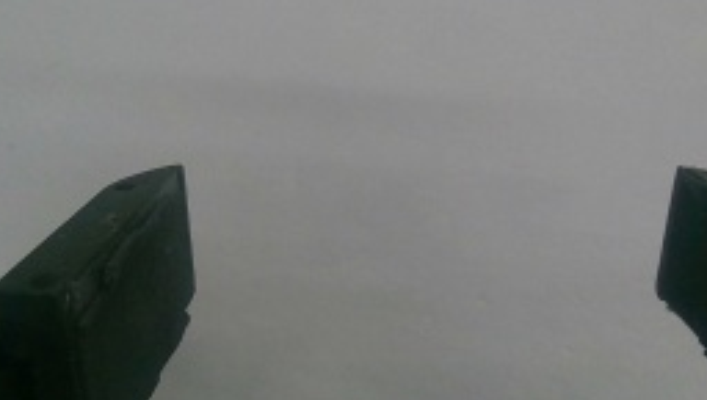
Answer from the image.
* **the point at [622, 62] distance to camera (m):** 0.190
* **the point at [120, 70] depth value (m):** 0.160
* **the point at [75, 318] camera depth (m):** 0.064
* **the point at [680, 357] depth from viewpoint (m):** 0.137
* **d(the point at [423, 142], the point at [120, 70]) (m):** 0.083
